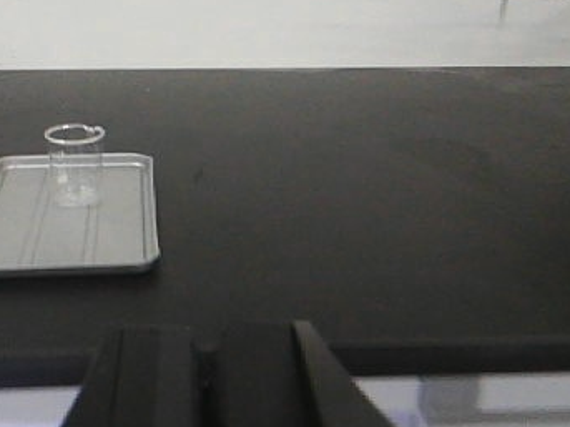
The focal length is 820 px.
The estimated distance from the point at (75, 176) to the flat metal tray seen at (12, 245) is 4.3 inches.
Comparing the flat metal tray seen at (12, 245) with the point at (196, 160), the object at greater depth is the point at (196, 160).
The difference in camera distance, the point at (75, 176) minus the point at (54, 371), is 7.7 inches.
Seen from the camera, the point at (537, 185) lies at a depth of 31.0 inches.
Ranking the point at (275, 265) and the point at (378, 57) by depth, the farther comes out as the point at (378, 57).
